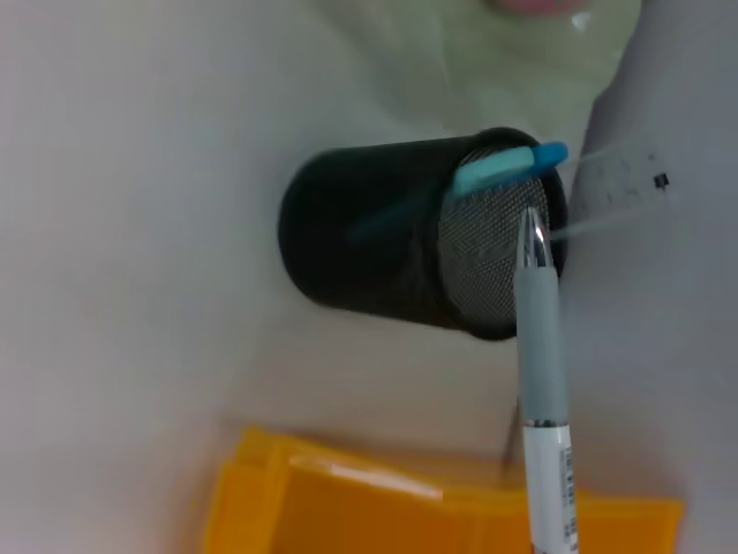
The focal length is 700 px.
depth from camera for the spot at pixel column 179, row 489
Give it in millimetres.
304
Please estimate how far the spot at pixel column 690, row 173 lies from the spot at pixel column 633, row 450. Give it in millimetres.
175
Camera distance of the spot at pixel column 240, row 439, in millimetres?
322
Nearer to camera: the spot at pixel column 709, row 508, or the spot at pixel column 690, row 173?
spot at pixel column 709, row 508
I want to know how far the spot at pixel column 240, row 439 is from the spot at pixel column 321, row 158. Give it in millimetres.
136
